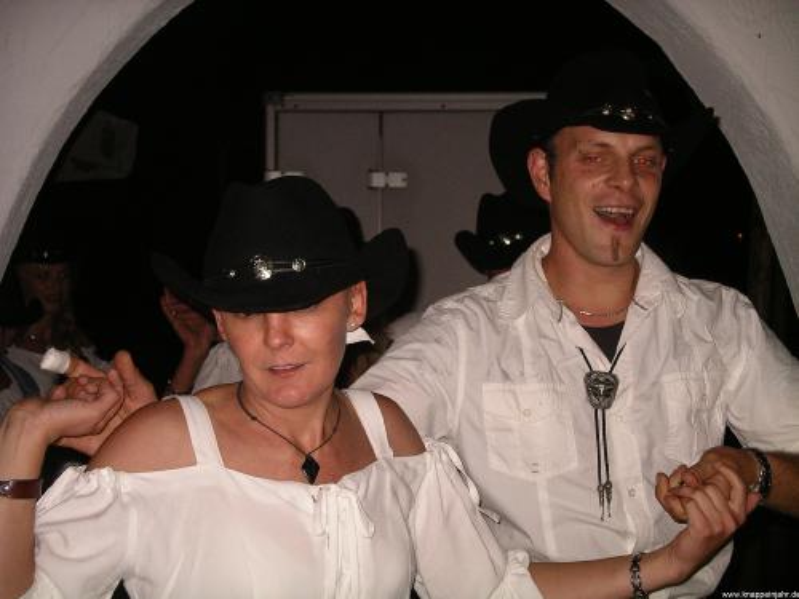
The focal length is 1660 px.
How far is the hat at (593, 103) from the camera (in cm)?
220.0
